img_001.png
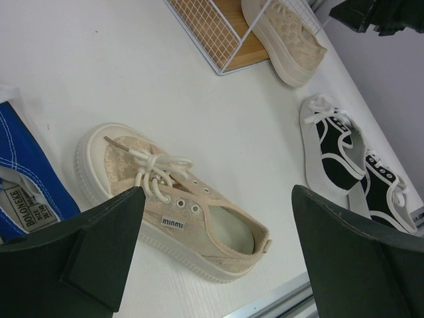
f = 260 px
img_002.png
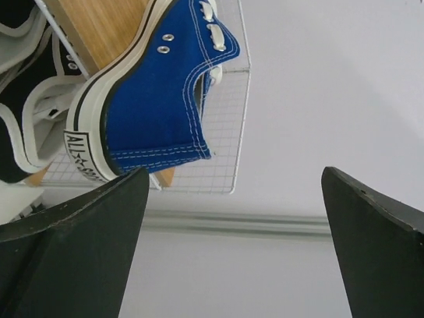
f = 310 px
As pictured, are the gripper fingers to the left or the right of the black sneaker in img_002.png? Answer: right
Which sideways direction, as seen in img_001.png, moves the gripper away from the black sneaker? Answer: left
